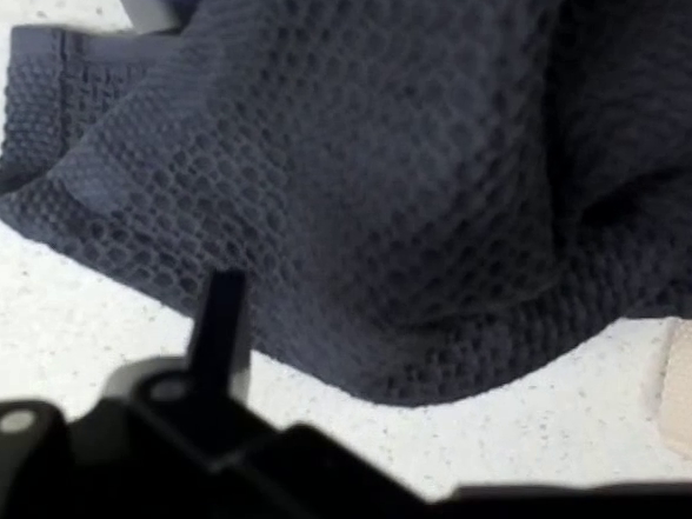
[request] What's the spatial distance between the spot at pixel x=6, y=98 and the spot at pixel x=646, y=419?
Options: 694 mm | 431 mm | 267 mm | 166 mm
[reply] 267 mm
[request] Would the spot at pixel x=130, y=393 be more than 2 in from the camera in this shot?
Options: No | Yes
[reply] Yes
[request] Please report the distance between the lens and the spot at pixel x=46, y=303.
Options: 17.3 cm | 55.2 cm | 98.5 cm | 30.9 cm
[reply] 30.9 cm
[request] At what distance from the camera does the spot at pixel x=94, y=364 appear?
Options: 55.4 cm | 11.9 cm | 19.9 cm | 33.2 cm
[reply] 33.2 cm
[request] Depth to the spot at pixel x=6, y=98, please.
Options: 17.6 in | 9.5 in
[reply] 9.5 in
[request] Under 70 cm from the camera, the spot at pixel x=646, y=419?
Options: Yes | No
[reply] Yes
